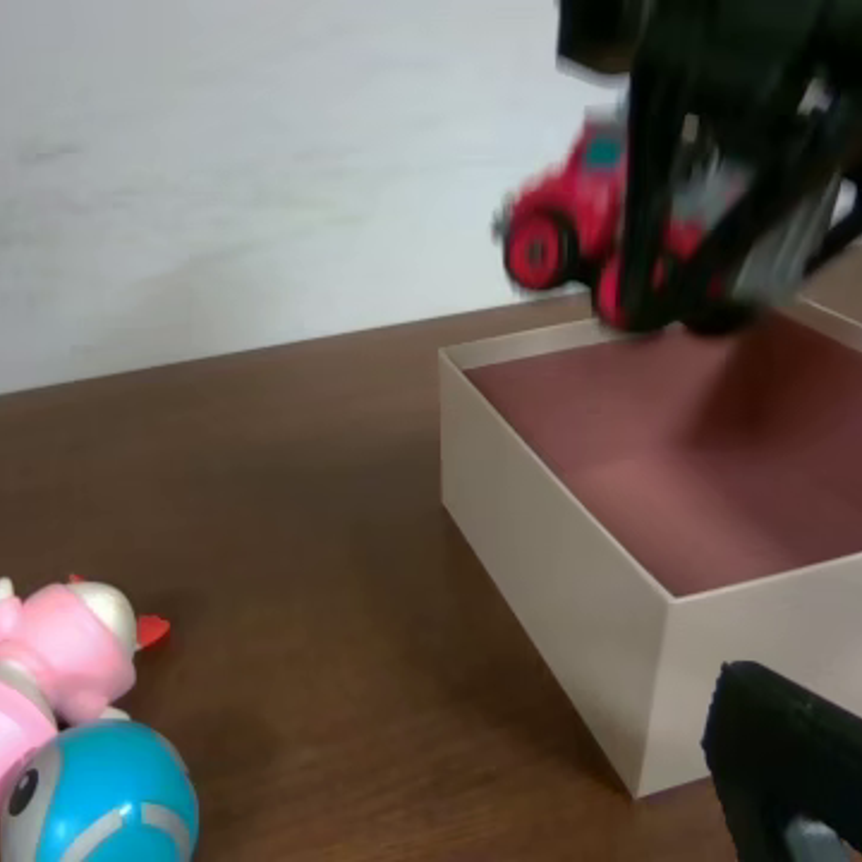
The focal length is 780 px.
Along the gripper's forward direction, how far do the fingertips have left to the pink toy at (68, 635) (cm)? Round it. Answer in a sentence. For the fingertips to be even with the pink toy at (68, 635), the arm must advance 17 centimetres.
From the wrist camera view, is the blue ball at (99, 803) on the gripper's left side? Write 1 for yes and 0 for no. 1
Figure out whether the pink toy at (68, 635) lies left or right of the hand. Answer in a sentence. Relative to my fingers, the pink toy at (68, 635) is on my left.
How far does the arm still need to advance before the fingertips are even with the blue ball at (99, 803) (cm)? Round it. Answer in a sentence. In the pointing direction, the distance still to close between the jaws and the blue ball at (99, 803) is 8 centimetres.
